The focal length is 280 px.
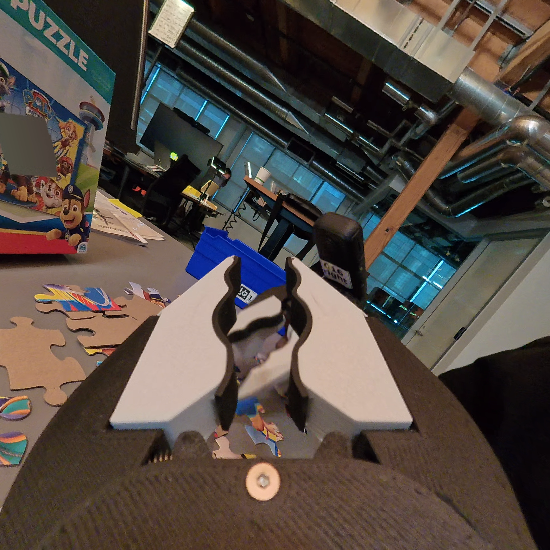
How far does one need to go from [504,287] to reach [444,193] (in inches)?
65.68

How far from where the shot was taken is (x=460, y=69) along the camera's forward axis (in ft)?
7.673

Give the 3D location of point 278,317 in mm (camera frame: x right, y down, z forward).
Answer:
(2, 45, 285)

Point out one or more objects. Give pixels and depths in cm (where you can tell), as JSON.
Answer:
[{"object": "grey table", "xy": [39, 272], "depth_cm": 27.9}, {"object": "colourful puzzle box", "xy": [14, 115]}, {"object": "blue bin", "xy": [222, 258]}, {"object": "dark sleeve", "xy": [533, 462], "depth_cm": 25.8}]

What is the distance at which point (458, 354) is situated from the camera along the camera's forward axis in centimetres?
280.9

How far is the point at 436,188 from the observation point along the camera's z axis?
3.979m

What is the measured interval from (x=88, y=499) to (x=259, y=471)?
0.100 ft

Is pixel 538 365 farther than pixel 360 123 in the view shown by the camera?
No

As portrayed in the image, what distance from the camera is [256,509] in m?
0.045

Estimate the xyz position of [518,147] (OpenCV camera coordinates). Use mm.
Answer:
(1906, -985, 2357)

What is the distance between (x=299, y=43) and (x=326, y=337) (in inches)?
193.64

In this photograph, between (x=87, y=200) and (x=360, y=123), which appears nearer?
(x=87, y=200)

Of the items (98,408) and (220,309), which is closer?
(98,408)

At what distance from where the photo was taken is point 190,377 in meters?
0.072

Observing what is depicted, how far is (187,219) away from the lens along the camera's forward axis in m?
4.565

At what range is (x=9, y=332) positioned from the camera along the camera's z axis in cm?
19.3

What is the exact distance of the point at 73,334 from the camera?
9.10 inches

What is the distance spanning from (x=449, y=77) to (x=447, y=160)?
75.0 centimetres
